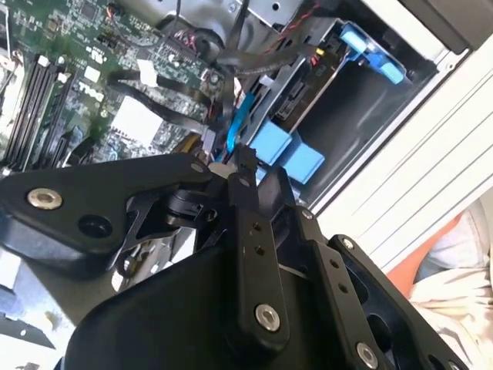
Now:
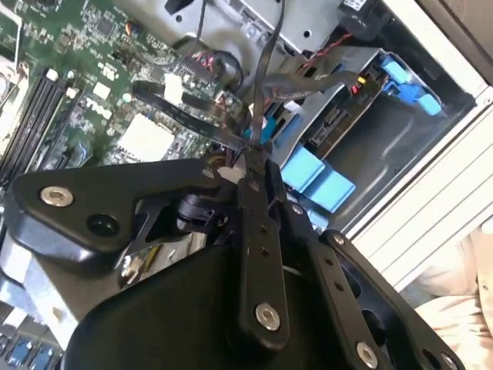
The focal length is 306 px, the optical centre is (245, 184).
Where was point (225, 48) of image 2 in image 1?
[208, 25]
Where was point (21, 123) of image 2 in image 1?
[22, 109]
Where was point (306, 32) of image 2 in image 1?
[274, 5]
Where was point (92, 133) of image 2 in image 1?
[88, 116]
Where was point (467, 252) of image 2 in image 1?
[478, 225]
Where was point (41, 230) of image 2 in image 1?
moved
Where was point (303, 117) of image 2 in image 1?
[274, 91]
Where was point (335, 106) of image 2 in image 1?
[299, 79]
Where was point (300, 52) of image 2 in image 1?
[270, 25]
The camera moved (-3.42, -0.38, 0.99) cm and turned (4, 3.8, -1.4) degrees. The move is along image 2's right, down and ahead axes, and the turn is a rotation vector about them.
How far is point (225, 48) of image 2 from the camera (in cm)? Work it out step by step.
Same point in image 1: (208, 25)
Lens distortion: small
With the camera's turn undone = (208, 25) rotated by (-4, -3.8, 1.4) degrees = (192, 49)
Parallax in x = 192 − 225 = -33 px
Pixels from centre = 192 − 245 = -53 px
Depth = (focal length × move right − pixels from centre × move ahead) ÷ parallax = (306 × (-3.42) − (-53) × 0.99) ÷ (-33) = (-1046.52 − (-52.47)) ÷ (-33) = -994.05 ÷ (-33) = 30.1 cm
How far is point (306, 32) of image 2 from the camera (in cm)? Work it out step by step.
Same point in image 1: (274, 5)
Lens distortion: small
With the camera's turn undone = (274, 5) rotated by (-4, -3.8, 1.4) degrees = (257, 34)
Parallax in x = 257 − 306 = -49 px
Pixels from centre = 257 − 245 = 12 px
Depth = (focal length × move right − pixels from centre × move ahead) ÷ parallax = (306 × (-3.42) − 12 × 0.99) ÷ (-49) = (-1046.52 − 11.88) ÷ (-49) = -1058.4 ÷ (-49) = 21.6 cm
